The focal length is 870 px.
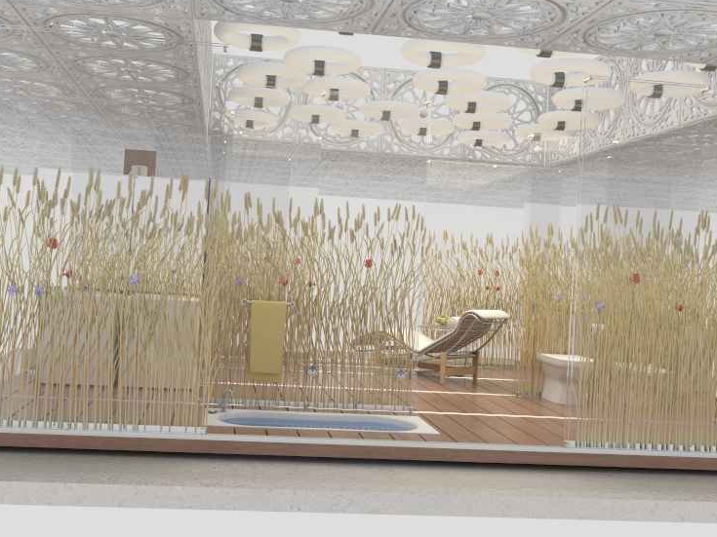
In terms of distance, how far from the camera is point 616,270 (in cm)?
614

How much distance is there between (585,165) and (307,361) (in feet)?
8.73

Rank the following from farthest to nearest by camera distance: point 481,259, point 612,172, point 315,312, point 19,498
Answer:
point 481,259, point 315,312, point 612,172, point 19,498

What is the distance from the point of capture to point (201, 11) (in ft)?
18.4

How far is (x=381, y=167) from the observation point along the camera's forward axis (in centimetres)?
715

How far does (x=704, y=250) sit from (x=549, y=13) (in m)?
2.12

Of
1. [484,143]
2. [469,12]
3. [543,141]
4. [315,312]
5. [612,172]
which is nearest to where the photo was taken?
[469,12]

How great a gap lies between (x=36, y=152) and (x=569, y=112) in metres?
6.39

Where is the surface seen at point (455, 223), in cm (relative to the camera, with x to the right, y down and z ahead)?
(123, -57, 1111)

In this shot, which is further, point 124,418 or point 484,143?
point 484,143

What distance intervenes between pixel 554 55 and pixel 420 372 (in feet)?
14.1

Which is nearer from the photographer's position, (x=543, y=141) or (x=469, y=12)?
(x=469, y=12)

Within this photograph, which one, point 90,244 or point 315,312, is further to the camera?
point 315,312

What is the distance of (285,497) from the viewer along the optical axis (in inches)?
201

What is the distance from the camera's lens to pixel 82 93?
219 inches

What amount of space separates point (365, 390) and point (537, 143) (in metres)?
3.21

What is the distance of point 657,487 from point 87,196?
4.21 metres

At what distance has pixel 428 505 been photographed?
5.25 metres

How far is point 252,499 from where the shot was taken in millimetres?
5085

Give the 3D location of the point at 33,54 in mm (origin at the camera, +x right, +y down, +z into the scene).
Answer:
(-2110, -1394, 5506)

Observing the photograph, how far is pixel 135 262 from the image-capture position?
5.62 meters

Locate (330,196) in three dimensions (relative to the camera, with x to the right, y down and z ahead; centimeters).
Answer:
(-23, -59, 708)

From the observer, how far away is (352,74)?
12.2 m
